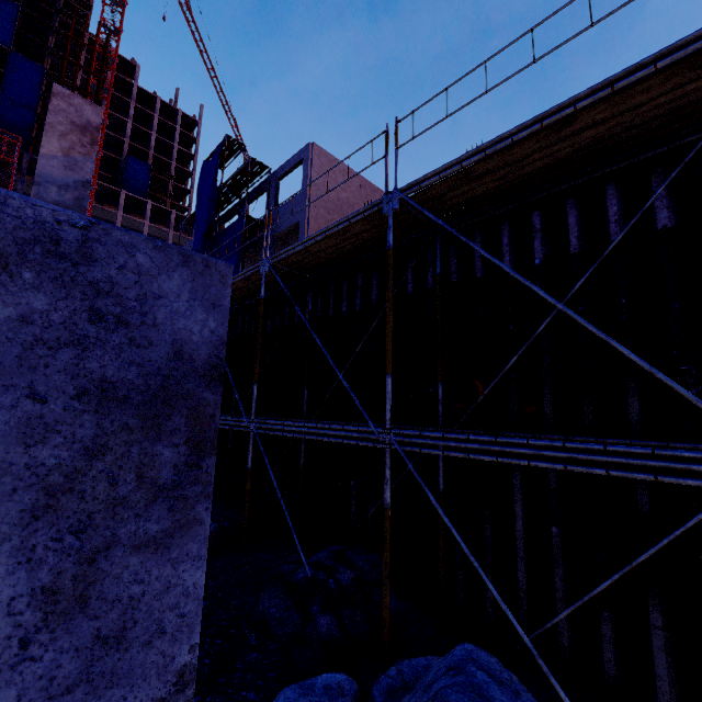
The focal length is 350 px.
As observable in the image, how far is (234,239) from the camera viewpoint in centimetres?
2198

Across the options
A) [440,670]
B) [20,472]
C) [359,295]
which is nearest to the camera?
[20,472]

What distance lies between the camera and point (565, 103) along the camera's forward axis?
4090mm

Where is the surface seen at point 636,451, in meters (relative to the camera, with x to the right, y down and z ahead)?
(2.61, 0.92, 3.20)

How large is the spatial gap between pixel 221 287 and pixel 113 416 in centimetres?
51

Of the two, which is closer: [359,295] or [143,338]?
[143,338]

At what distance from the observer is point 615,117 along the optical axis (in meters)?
4.32

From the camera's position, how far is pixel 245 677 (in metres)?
4.12

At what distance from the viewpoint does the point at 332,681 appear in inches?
127

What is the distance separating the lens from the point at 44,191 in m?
4.82

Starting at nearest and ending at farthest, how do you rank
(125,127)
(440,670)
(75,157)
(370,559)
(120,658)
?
1. (120,658)
2. (440,670)
3. (75,157)
4. (370,559)
5. (125,127)

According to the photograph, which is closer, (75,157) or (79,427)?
(79,427)

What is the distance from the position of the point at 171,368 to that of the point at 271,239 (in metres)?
22.7

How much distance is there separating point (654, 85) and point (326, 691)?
22.9ft

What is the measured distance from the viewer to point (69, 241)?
0.92 metres

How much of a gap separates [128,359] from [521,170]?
6042 millimetres

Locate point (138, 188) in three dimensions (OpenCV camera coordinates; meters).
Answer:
(-37.93, -29.11, 62.72)

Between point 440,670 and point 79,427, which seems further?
point 440,670

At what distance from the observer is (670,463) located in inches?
119

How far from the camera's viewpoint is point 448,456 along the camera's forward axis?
640 centimetres

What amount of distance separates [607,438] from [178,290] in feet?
17.7

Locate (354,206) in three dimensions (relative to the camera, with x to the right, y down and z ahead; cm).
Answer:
(25, -928, 2259)

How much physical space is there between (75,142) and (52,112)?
1.36 ft
